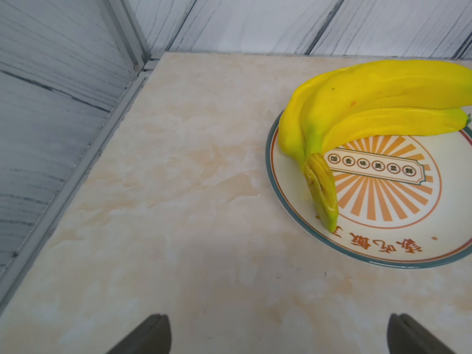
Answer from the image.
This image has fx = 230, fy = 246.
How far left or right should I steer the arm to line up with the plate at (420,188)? Right: 133 mm
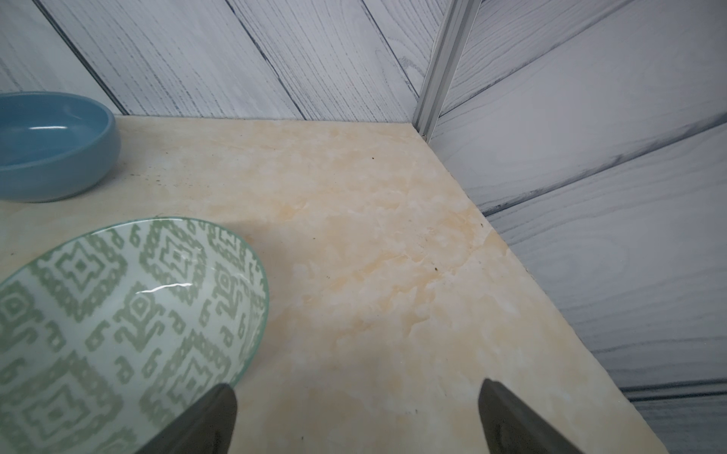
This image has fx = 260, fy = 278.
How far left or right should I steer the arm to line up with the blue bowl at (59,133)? Left: 285 mm
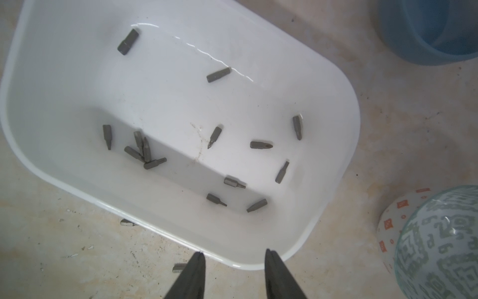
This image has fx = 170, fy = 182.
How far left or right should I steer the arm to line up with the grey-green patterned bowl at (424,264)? Right: 152 mm
